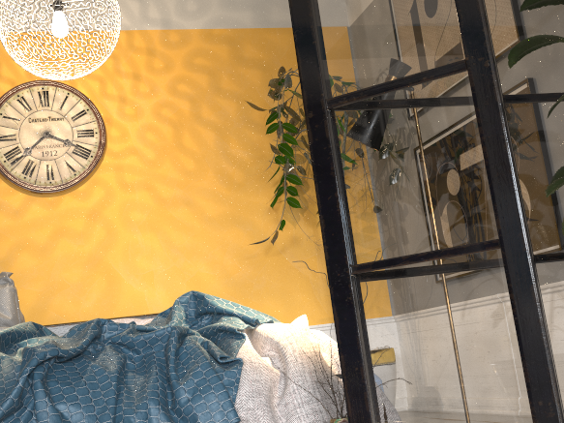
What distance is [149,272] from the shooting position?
207 inches

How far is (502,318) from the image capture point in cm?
250

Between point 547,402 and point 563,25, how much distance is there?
4.93ft

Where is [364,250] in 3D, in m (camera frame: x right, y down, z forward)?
(0.26, 0.12, 2.73)

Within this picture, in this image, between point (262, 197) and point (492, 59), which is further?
point (262, 197)

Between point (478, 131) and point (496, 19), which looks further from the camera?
point (496, 19)

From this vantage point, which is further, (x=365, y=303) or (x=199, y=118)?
(x=199, y=118)

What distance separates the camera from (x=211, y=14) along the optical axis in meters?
5.73

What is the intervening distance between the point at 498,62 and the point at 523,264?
0.94 m

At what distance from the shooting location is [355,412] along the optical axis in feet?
8.81

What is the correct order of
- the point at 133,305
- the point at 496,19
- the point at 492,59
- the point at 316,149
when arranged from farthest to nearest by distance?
the point at 133,305 > the point at 496,19 > the point at 316,149 > the point at 492,59

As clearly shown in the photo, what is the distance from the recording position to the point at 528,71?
3.14 m

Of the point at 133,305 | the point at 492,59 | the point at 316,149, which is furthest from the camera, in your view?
the point at 133,305

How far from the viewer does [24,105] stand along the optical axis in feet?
17.1

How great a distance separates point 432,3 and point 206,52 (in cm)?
316

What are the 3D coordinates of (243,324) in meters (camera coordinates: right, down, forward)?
(-0.15, 0.44, 3.34)

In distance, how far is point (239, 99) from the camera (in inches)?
223

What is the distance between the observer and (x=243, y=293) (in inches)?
213

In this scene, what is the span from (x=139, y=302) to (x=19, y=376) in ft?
7.93

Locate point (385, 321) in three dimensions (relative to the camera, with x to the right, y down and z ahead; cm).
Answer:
(32, 34, 268)

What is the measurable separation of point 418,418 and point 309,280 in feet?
9.73

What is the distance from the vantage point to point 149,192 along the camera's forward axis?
5364mm

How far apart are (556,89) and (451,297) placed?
104 centimetres
